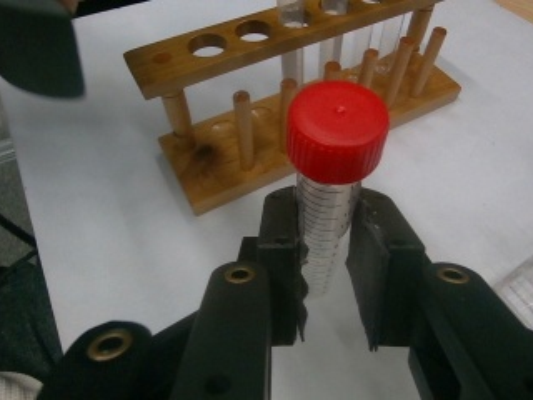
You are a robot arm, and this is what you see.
Q1. Please work out how wide the red cap at [337, 114] is. Measure in mm. Roughly is fine. Number only.
A1. 15

